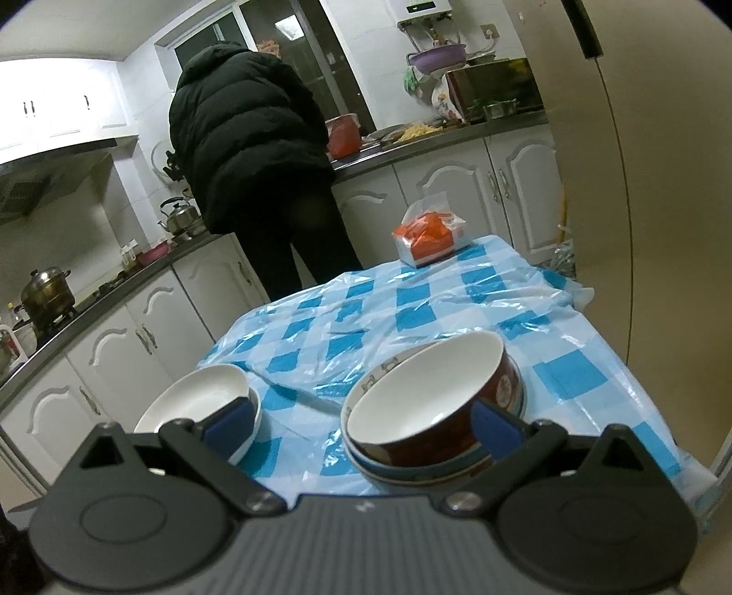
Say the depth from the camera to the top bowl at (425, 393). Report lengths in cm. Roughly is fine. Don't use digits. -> Twenty-two centimetres.
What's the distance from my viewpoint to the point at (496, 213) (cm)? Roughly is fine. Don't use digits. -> One hundred eighteen centimetres.
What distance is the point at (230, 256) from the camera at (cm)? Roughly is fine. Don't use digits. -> One hundred thirty-seven centimetres.
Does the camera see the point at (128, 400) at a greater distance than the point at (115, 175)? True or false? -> False.
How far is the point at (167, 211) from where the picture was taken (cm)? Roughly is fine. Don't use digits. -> One hundred fifty-three centimetres.
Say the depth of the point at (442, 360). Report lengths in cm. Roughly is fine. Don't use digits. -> Twenty-three centimetres.
